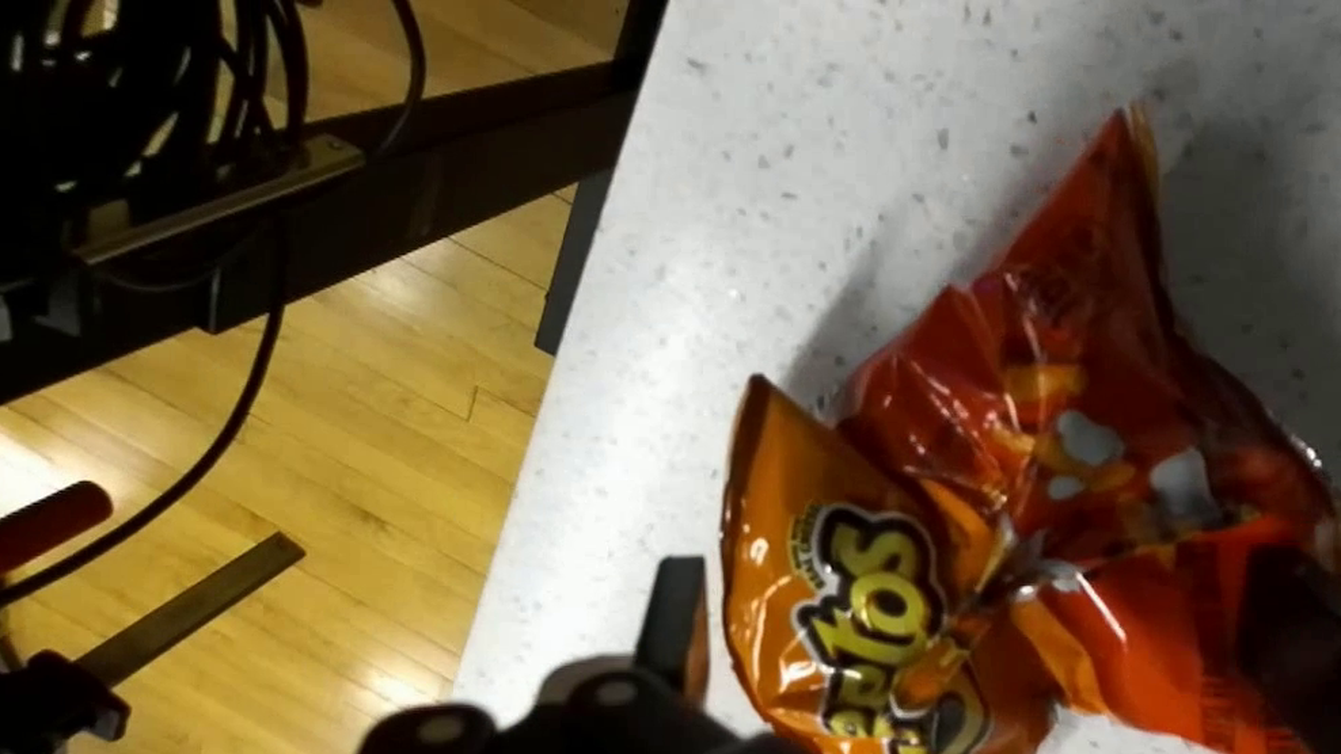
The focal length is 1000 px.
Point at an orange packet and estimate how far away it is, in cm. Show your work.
Position in the image: (1022, 509)
Edge pixels: (749, 699), (1275, 424)
Apparent size = √((1275 − 749)² + (699 − 424)²) = 594 px
Physical size ≈ 9.5 cm
Distance from the camera = focal length × physical size ÷ apparent size = 1000 × 9.5 ÷ 594 = 16.0 cm
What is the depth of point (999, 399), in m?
0.148
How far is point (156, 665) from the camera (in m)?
1.796
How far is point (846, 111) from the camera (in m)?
0.175
